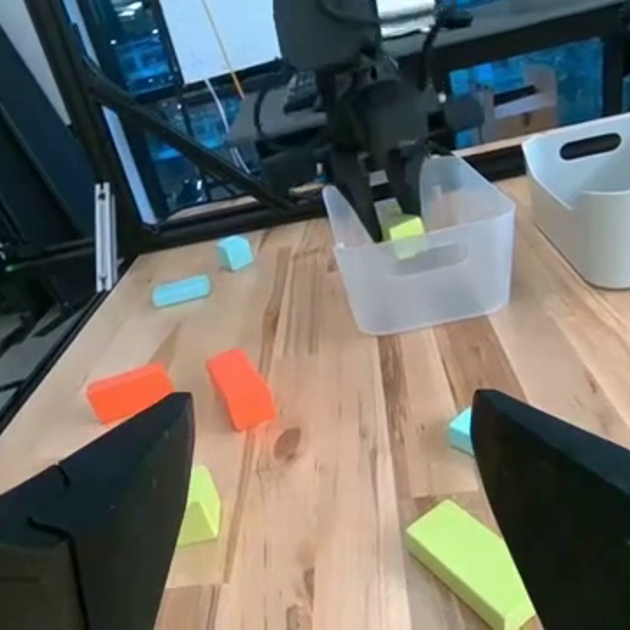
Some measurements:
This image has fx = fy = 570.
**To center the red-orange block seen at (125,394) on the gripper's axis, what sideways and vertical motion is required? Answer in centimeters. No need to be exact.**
14 cm to the left, 16 cm down

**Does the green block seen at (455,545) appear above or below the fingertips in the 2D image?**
below

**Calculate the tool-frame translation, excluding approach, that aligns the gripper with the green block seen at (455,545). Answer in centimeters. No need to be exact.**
7 cm to the right, 14 cm down

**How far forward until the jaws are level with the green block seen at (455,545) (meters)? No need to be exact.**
~0.11 m

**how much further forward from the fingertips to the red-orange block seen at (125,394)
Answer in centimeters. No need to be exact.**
~29 cm

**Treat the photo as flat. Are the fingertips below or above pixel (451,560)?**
above

